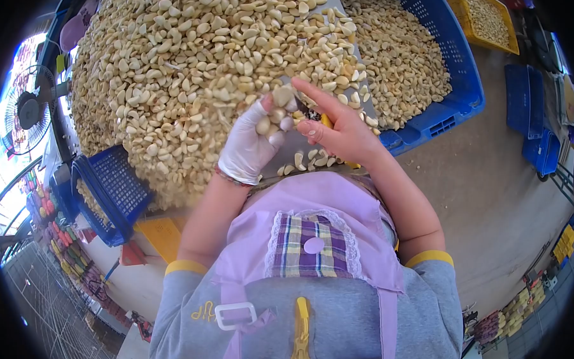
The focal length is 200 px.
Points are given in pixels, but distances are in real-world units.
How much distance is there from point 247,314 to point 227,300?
2.4cm

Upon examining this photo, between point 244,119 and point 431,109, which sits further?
point 431,109

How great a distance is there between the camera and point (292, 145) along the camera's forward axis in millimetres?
428

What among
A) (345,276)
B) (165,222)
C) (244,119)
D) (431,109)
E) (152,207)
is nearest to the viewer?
(345,276)

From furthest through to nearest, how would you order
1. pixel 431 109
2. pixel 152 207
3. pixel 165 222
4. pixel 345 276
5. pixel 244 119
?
pixel 165 222 > pixel 152 207 > pixel 431 109 > pixel 244 119 > pixel 345 276

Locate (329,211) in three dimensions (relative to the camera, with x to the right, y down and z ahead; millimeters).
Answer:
(55, 41, 250)

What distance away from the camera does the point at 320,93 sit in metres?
0.22

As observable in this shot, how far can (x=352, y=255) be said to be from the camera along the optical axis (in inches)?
6.83

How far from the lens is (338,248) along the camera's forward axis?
17.9 centimetres

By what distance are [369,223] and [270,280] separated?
15.0 cm

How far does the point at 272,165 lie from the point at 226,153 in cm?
18.0

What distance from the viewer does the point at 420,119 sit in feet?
1.44

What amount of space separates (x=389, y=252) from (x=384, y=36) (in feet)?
1.78

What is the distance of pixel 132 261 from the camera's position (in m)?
1.98

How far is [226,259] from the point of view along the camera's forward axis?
0.648ft

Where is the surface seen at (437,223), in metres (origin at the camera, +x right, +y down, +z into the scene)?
(0.260, 0.075, 0.260)

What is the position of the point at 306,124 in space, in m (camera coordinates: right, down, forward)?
(0.023, -0.064, 0.224)

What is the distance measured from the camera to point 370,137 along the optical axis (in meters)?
0.23

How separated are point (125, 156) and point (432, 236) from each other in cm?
68.5

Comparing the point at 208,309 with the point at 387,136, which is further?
the point at 387,136

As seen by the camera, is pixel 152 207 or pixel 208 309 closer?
pixel 208 309

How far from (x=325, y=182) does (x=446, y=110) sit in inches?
17.58

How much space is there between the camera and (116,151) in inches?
14.21
